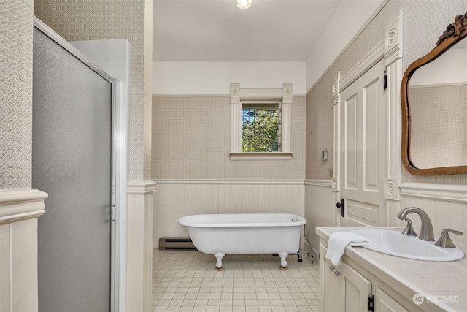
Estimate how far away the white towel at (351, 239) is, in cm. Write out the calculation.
Opposite edges: (325, 257), (361, 235)
Actual size ≈ 18.2 cm
Size in the image = sqrt((361 - 325)^2 + (257 - 235)^2) = 42 px
Focal length ≈ 250 px
Depth = focal length * actual size / size in the image = 250 * 18.2 / 42 = 108.3 cm
